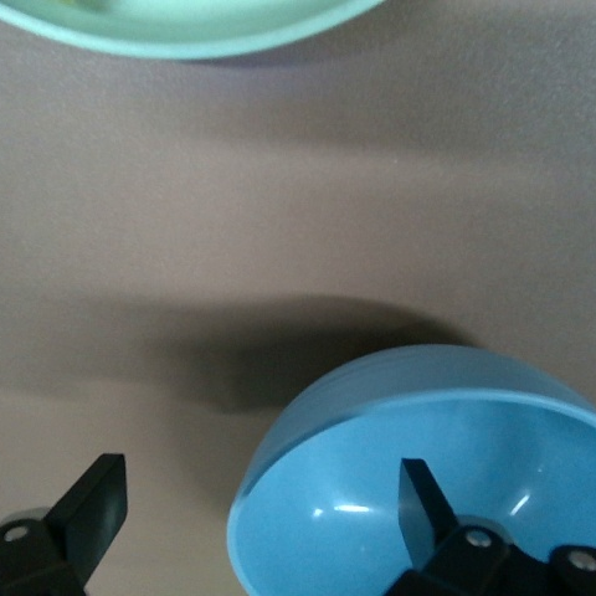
Query: Turning the image 90 degrees counterclockwise, in which half would the green bowl near (178, 30) land, top or bottom?
Result: bottom
Query: When the green bowl near (178, 30) is dragged toward the photo's centre, which side of it trails, right or left?
Result: left
